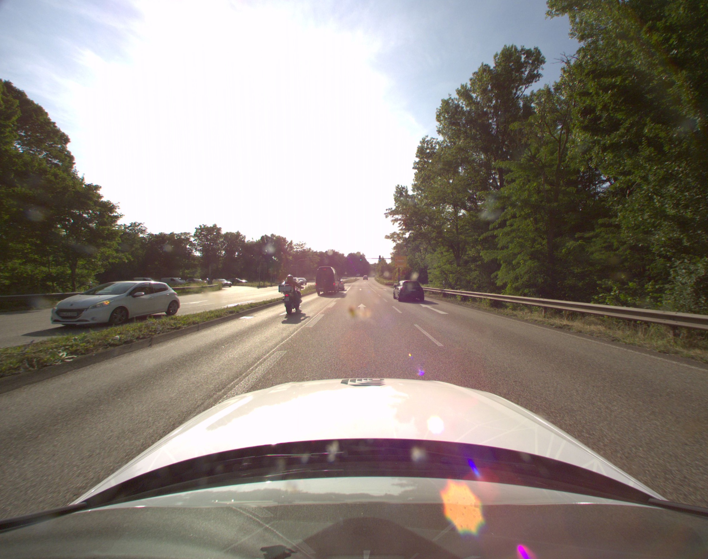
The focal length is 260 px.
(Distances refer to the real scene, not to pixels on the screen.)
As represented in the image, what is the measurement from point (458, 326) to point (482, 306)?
6.28 m

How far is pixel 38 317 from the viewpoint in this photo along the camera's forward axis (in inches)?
440

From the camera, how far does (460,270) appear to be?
28538 millimetres

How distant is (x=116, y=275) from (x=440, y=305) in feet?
283

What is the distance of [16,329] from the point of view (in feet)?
26.6

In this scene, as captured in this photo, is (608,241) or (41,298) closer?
(41,298)

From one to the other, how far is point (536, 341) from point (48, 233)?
96.2 ft

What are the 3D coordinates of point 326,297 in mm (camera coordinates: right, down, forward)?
(-2760, 1680, 22497)

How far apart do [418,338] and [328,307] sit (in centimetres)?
843

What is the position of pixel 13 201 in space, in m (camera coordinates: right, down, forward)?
(-28.05, -6.13, 21.50)

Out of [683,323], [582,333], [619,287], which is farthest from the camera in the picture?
[619,287]

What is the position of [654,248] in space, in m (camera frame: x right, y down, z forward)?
(7.87, -0.76, 7.05)

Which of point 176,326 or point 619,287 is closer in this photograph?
point 176,326

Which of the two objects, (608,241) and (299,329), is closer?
(299,329)

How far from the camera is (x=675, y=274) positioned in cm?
717

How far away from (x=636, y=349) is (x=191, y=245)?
83.0 m

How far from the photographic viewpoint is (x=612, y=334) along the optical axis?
6.61 meters

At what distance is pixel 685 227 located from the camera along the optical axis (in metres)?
7.15

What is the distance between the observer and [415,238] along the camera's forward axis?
96.9 feet

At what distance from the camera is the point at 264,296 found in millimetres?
24676

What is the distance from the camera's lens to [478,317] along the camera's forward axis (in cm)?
1025

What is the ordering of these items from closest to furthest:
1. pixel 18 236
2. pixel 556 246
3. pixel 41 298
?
pixel 556 246
pixel 41 298
pixel 18 236

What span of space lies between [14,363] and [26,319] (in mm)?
9941
